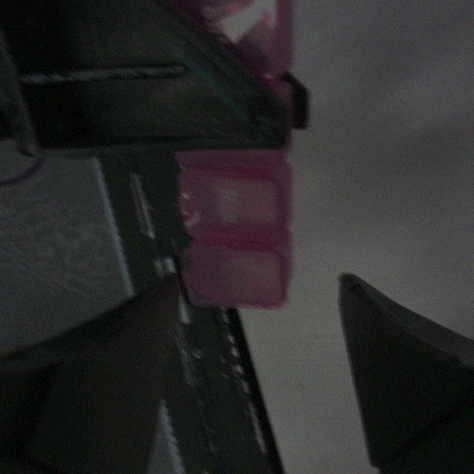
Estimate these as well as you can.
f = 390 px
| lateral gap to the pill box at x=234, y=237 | 0.3 in to the left. |
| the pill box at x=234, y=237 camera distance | 5.6 in. |
